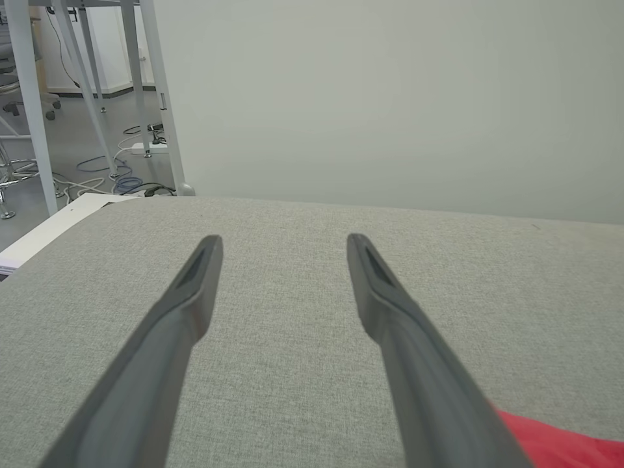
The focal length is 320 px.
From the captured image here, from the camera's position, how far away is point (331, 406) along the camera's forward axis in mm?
221

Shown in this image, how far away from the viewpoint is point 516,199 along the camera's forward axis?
2.212ft

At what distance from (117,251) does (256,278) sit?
17.8 centimetres

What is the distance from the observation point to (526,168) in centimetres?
63.3

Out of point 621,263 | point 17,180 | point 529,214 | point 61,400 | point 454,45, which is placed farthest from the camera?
point 17,180

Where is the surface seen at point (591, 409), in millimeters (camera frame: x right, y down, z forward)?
(189, 119, 230)

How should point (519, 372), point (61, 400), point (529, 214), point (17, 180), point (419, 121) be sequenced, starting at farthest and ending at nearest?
point (17, 180) → point (529, 214) → point (419, 121) → point (519, 372) → point (61, 400)

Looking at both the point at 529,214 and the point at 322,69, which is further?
the point at 529,214

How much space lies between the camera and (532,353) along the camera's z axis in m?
0.264

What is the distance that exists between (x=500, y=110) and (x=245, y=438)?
63.4cm

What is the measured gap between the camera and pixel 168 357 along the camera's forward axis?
0.209 feet

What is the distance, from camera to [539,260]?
0.369 m

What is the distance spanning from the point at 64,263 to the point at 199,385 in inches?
9.46

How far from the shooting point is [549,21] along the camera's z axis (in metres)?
0.496

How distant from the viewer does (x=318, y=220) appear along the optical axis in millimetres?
420

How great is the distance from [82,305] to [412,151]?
1.956 feet

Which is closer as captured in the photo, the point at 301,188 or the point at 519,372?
the point at 519,372

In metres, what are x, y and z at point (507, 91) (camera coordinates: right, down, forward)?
(0.330, -0.243, 0.561)

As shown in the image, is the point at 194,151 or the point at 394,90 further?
the point at 194,151

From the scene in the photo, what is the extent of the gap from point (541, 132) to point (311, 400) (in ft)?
2.046

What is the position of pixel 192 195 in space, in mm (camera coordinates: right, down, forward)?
(-302, -99, 768)

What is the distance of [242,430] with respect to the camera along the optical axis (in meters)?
0.203

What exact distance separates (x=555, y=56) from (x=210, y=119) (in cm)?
61.6
